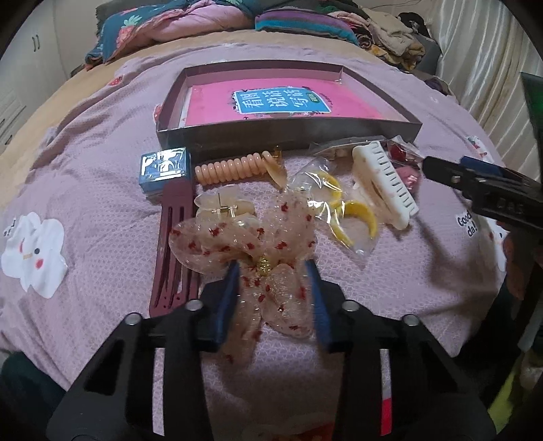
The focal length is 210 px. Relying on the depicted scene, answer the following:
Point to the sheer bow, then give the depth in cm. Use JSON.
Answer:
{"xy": [244, 244], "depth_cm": 11.0}

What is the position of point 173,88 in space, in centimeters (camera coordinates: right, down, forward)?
(-12.7, -16.6, 21.4)

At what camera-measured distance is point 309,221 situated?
0.116m

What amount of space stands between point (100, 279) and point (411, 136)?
1.197ft

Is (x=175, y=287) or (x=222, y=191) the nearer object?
(x=175, y=287)

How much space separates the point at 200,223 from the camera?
0.367 feet

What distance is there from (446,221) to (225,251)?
220 millimetres

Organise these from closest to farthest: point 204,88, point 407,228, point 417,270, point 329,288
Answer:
1. point 329,288
2. point 417,270
3. point 407,228
4. point 204,88

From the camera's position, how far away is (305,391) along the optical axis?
3.58 inches

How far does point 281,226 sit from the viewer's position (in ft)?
0.374

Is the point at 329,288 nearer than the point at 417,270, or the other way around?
the point at 329,288

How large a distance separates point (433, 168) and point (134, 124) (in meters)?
0.336

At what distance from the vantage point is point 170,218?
140mm

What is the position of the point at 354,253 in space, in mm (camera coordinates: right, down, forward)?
(60, 27, 142)

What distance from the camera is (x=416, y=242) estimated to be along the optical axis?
5.95 inches

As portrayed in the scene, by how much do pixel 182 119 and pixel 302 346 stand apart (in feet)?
0.872

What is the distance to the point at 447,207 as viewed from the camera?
0.177m

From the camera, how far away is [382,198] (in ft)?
0.491
